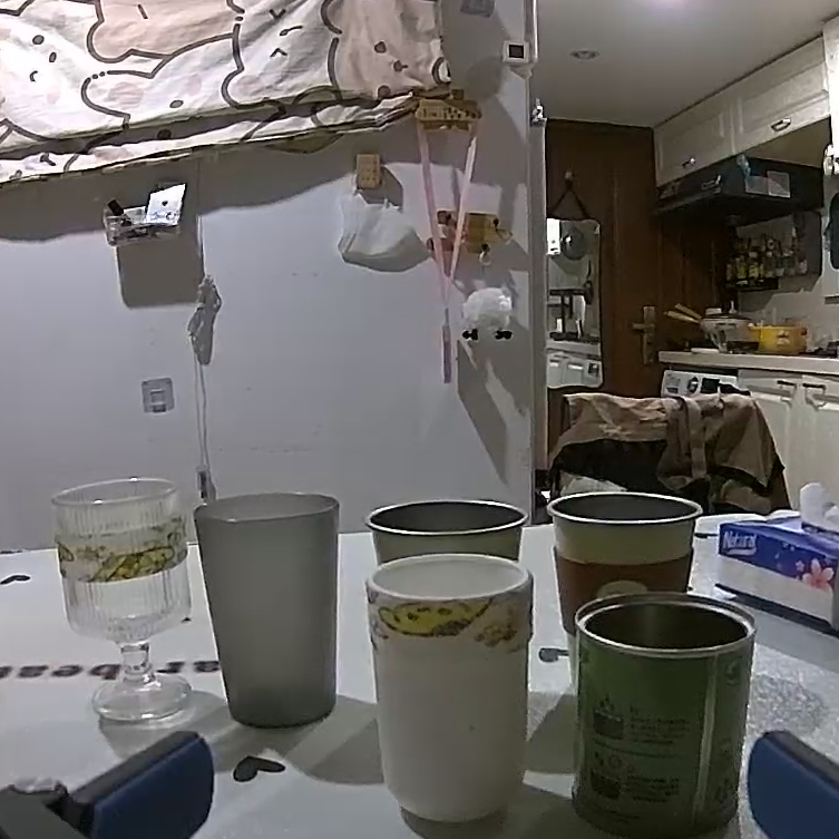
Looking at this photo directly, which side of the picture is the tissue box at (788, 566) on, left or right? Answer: Right
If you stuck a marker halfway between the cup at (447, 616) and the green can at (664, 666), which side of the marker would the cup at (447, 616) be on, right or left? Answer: Left
